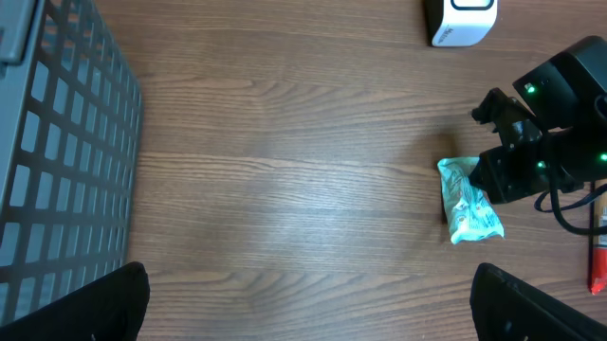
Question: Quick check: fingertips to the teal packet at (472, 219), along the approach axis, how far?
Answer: It's 28.0 centimetres.

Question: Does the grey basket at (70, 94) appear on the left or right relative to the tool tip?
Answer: I'd say left.

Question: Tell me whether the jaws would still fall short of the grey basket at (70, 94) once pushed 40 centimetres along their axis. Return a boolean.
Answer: false

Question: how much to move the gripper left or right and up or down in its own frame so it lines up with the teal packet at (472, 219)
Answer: To center the teal packet at (472, 219) on the tool axis, the gripper moves 22.9 centimetres to the right and 17.3 centimetres down.

